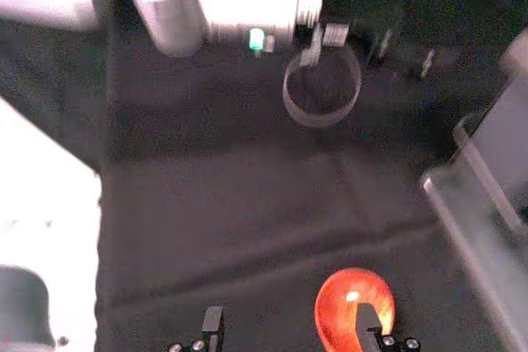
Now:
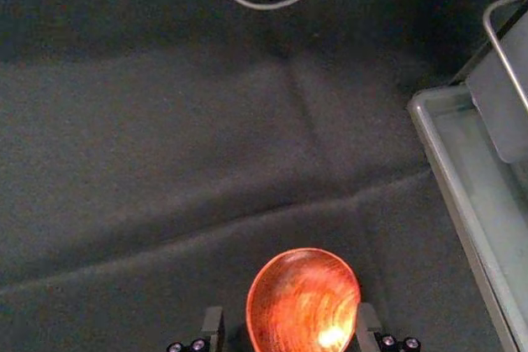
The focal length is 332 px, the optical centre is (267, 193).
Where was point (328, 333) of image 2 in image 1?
hidden
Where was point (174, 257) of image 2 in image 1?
[265, 281]
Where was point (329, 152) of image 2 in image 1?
[366, 211]
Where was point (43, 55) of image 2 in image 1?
[174, 152]
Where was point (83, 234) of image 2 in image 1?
[204, 266]
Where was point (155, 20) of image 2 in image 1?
[244, 129]
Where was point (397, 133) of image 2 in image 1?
[413, 198]
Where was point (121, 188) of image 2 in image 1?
[227, 236]
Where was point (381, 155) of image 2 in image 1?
[403, 213]
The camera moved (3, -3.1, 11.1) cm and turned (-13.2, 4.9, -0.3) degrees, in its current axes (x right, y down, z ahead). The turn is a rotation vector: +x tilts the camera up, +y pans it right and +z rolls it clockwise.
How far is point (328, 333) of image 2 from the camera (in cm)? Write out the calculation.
In image 1: hidden, so can't triangulate
Depth by eye ≈ 17.9 cm
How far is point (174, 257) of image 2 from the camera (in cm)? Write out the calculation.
In image 1: (265, 281)
Lens distortion: small
Corrected for the turn = (265, 281) rotated by (13.2, -4.9, 0.3) degrees = (237, 203)
Shift in x = 237 − 174 = 63 px
Pixels from centre = 237 − 267 = -30 px
Depth = (focal length × move right − pixels from centre × move ahead) / shift = (332 × 3 − (-30) × 11.1) / 63 = (996 − (-333)) / 63 = 1329 / 63 = 21.1 cm
